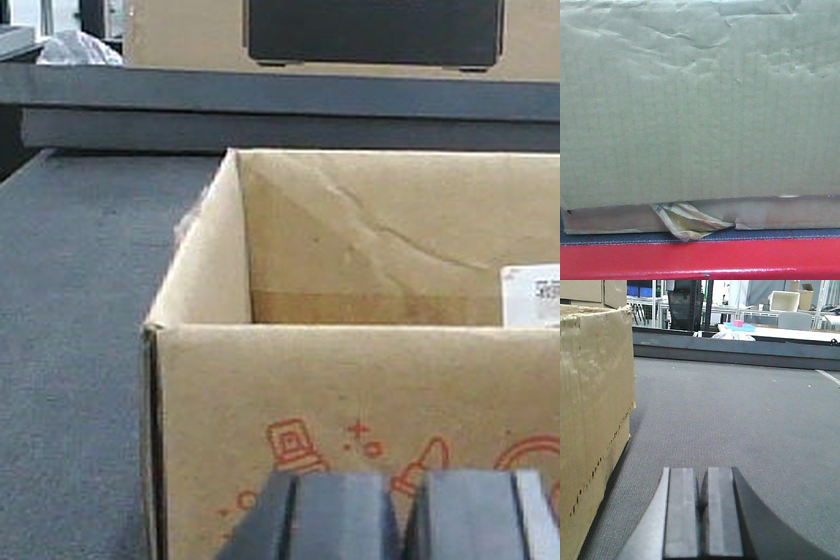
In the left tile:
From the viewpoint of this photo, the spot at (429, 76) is 105 cm away.
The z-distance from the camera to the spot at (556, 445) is 22 cm.
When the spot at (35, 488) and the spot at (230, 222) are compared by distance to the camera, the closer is the spot at (230, 222).
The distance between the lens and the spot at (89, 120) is 101 cm.
